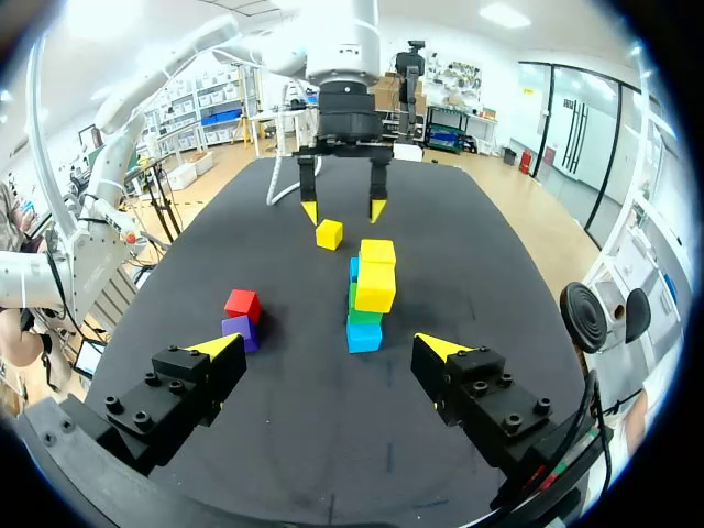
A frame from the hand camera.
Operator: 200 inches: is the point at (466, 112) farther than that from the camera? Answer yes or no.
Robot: no
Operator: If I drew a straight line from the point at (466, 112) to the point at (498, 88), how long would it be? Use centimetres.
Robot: 112.9 centimetres
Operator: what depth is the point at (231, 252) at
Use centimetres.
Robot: 34.4 centimetres
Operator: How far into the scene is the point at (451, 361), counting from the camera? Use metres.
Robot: 0.068 metres
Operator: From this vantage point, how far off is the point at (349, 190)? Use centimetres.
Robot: 48.9 centimetres
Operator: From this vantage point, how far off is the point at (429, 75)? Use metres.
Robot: 3.009 metres
